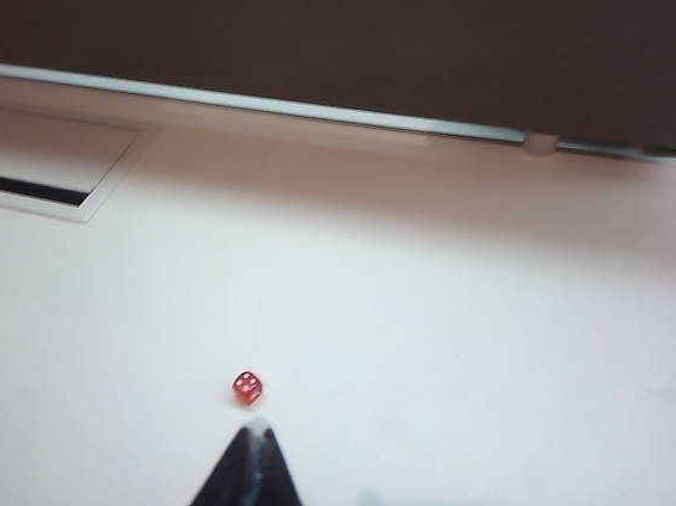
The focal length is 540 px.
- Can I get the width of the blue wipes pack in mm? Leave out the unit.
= not in the image
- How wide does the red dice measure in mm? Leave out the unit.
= 16
